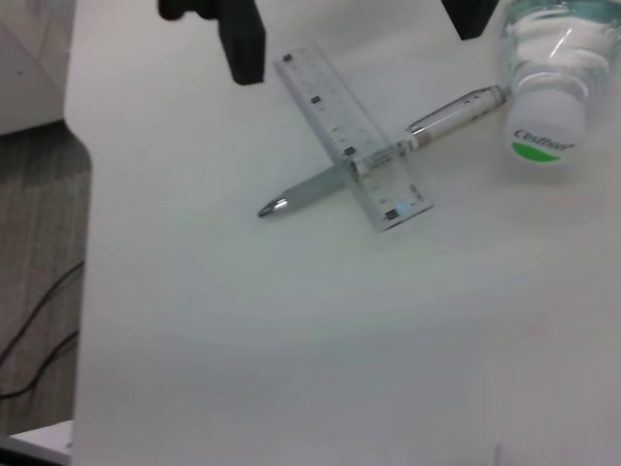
### How far into the scene is the spot at 334,364, counting from the camera? (in m) No need to be exact. Digits only.
0.25

### How far into the scene is the spot at 488,92, counting from the camera? (in m) No need to be exact. Digits only.
0.30

### How far into the scene is the spot at 474,211, counting from the camera? (in m) No need to be exact. Digits only.
0.28

### How far into the scene is the spot at 232,128, counting from the camera? (in m) No need to be exact. Digits only.
0.34

### How far into the scene is the spot at 146,203, counting from the camera? (in m) No need to be exact. Digits only.
0.33

### How far into the scene is the spot at 548,408, counting from the camera? (in m) No need to be exact. Digits only.
0.22

### Camera distance of the spot at 455,394? (in m) No need to be exact. Digits only.
0.23

### How far is the spot at 146,203 to the spot at 474,211? (in m) No need to be exact. Digits only.
0.18

